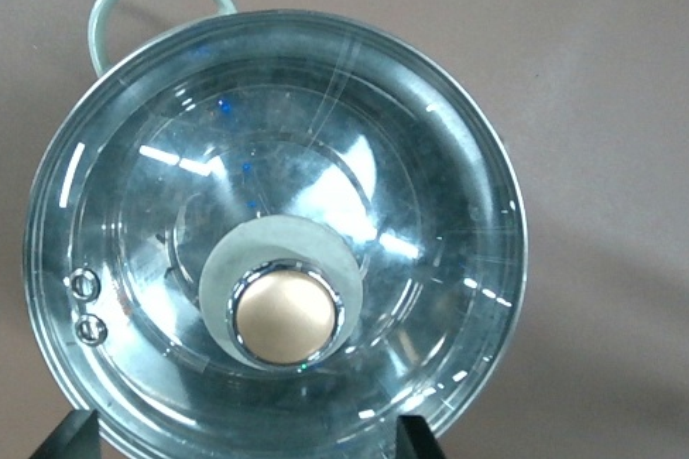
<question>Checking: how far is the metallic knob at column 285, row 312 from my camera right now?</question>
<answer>7.7 in</answer>
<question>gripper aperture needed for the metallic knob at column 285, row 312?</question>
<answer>1.4 in</answer>
